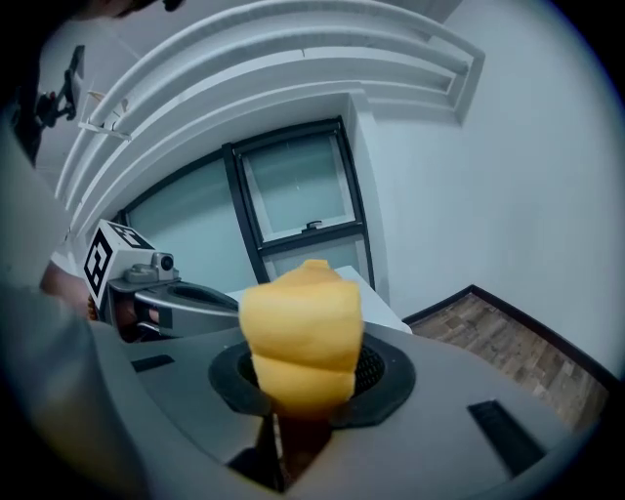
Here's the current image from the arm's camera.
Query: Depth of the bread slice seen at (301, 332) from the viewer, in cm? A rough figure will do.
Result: 5 centimetres
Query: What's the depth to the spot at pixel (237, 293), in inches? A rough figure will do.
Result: 31 inches
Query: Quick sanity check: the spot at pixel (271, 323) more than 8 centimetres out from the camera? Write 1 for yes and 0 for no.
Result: 0
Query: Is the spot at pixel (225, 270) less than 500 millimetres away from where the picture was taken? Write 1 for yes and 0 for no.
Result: 0
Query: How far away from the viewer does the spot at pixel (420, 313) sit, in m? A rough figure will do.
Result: 1.04 metres
